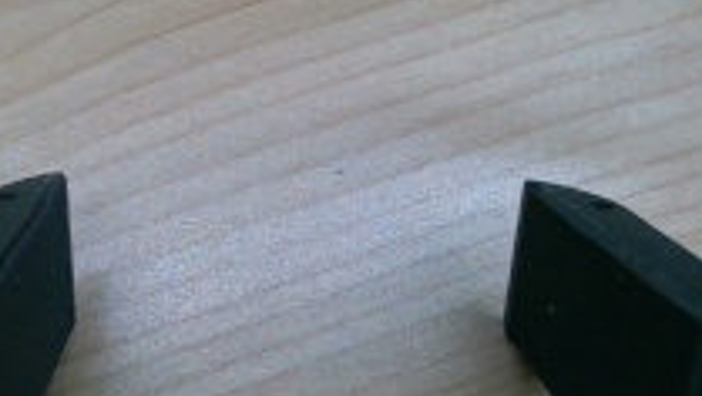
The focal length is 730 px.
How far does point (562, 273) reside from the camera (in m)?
0.088

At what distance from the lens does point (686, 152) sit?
0.137m

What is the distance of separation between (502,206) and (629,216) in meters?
0.038

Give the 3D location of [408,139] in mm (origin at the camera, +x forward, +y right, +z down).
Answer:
(130, 9, -10)

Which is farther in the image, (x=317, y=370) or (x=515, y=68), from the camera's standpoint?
(x=515, y=68)

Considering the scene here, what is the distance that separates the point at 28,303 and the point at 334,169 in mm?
61

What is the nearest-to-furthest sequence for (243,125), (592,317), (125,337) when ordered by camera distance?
(592,317) < (125,337) < (243,125)

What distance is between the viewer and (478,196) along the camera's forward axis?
0.127 m

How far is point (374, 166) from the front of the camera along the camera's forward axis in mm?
126

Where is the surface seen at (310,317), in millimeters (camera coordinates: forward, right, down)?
(112, -7, 18)

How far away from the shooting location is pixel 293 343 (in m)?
0.110

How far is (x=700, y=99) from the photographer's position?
14.3cm

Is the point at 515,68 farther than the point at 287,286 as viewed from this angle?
Yes

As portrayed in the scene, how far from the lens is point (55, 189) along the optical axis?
0.084 m

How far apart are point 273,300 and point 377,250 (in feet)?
0.062

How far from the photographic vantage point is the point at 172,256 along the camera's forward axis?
0.113 m

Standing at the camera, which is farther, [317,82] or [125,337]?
[317,82]

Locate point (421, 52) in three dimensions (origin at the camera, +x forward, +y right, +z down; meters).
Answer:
(0.139, 0.012, -0.027)

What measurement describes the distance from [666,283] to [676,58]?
85 millimetres

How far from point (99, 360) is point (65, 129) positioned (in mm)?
41

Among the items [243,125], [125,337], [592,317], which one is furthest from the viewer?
[243,125]

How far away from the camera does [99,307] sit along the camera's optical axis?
10.7cm
